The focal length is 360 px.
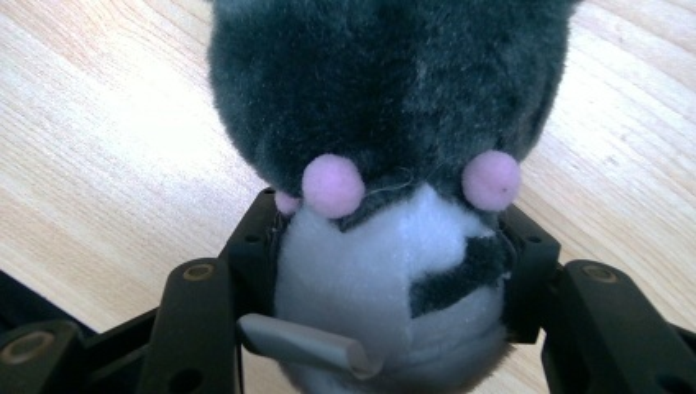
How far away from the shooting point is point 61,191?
0.473 ft

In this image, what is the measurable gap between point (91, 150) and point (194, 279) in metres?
0.11

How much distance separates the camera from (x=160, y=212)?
0.14m

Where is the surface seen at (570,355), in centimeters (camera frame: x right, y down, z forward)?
(4.0, 2.8, 6.3)

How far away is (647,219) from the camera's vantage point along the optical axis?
0.14 metres

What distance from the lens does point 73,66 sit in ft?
0.45

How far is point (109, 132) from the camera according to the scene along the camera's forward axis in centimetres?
14.0

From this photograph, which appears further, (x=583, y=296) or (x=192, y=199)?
(x=192, y=199)

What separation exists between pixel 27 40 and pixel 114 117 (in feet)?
0.14

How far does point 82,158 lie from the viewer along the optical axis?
0.465 feet

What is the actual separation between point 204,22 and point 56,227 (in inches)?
4.10

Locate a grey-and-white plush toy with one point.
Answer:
(386, 123)

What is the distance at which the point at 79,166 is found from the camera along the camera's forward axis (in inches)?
5.61

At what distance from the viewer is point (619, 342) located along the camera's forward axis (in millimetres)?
51

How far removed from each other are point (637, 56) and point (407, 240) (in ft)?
0.42

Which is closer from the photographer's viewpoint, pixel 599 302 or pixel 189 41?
pixel 599 302

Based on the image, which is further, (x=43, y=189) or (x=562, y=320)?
(x=43, y=189)

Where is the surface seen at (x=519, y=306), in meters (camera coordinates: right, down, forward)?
(0.037, 0.023, 0.076)
